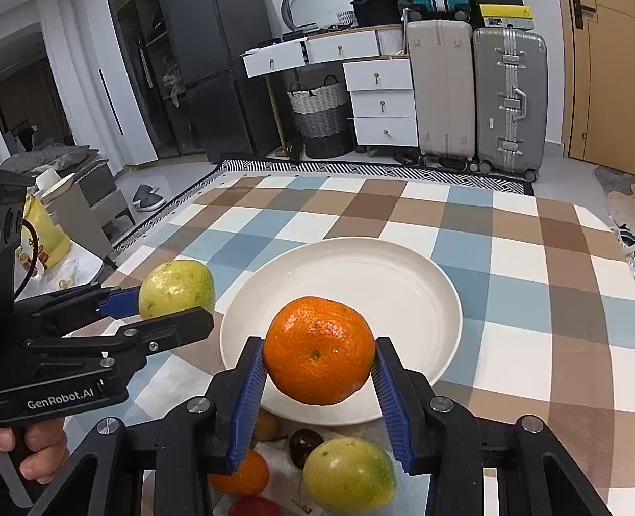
Operator: If you stretched a string from the spot at (224, 298) straight to the spot at (214, 454), how long would it be? Measure in mm.
Robot: 289
Operator: In terms of distance to the camera, which is greater: the spot at (442, 171) or the spot at (238, 81)?
Robot: spot at (238, 81)
Operator: How far does the camera sit from the spot at (224, 298)? Measure in mm.
Robot: 338
